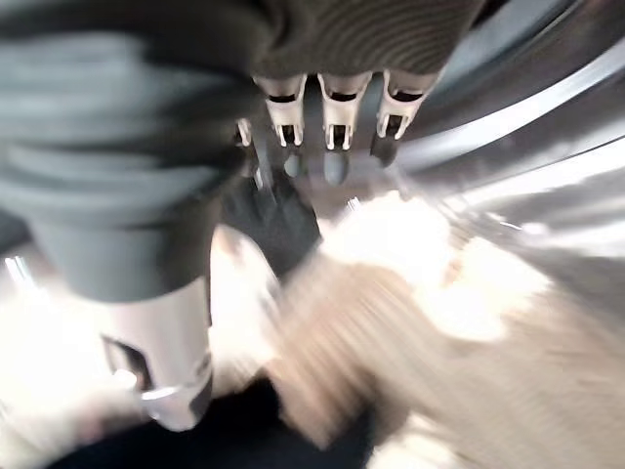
> Who is nearer to the camera, pixel (x=375, y=20) or pixel (x=380, y=149)?
[a] pixel (x=380, y=149) [b] pixel (x=375, y=20)
[b]
> Depth reading at pixel (x=385, y=33)?
[a] 2.6 inches [b] 5.6 inches
[a]
> How far into the scene is pixel (x=98, y=283), counting from the camera?
[a] 2.6 inches [b] 1.4 inches
[a]
> How far does pixel (x=183, y=238) sit from pixel (x=270, y=50)?
[a] 3.4 inches [b] 0.9 inches [c] 1.7 inches
[c]
> Tell me if pixel (x=183, y=238) is beyond 1.5 inches from the camera.
[a] No [b] Yes
[b]
